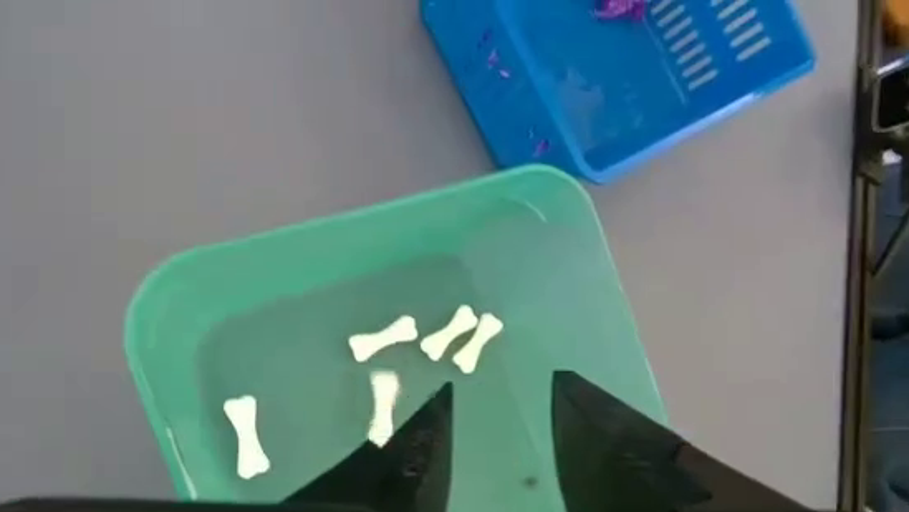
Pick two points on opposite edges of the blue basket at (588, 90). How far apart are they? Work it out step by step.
Real span ≈ 13.1 cm
Edges: (459, 91), (774, 91)
Span in the image = 774 − 459 = 315 px
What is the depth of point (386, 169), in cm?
21.2
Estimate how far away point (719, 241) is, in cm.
28.6
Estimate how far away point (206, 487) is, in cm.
17.1
